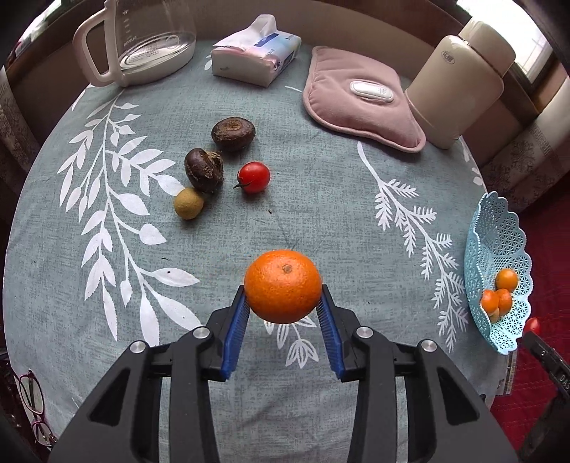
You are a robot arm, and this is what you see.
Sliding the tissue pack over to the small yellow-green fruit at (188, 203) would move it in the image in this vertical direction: down.
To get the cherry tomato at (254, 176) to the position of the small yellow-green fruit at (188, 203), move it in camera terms 51 millimetres to the left, 24 millimetres down and 16 millimetres back.
